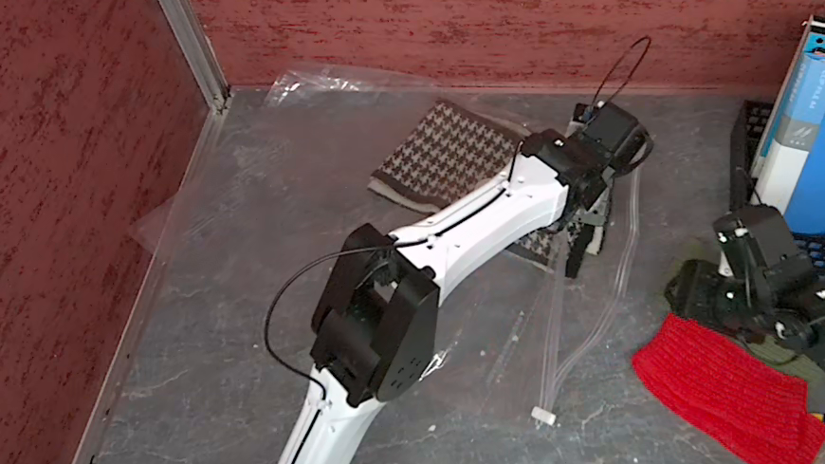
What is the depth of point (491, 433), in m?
0.86
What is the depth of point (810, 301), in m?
0.59
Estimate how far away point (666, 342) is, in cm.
91.8
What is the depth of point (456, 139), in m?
1.13
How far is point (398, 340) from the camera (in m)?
0.54
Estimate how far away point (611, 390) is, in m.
0.89
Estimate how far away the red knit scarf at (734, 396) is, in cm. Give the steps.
Endpoints: (707, 433), (760, 358)
Physical span ~ 12.3 cm
Span in the image = sqrt((760 - 707)**2 + (433 - 358)**2) = 92 px
Focal length ~ 690 px
Depth = focal length * physical span / span in the image = 690 * 12.3 / 92 = 92.2 cm
